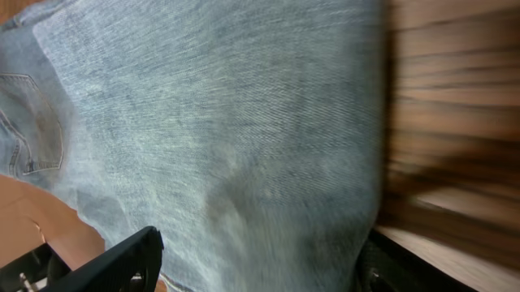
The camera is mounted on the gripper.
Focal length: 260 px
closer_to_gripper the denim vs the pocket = The denim
